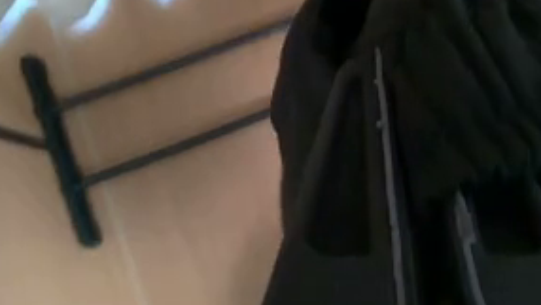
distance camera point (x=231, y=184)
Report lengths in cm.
128.3 cm, roughly.
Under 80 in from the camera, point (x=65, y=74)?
yes
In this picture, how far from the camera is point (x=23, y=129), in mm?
Maybe 1314 mm.
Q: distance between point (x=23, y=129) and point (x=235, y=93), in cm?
Best guess: 42.4 cm.
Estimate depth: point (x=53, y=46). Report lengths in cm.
It's about 133.3 cm away.
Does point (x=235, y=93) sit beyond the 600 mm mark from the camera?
yes
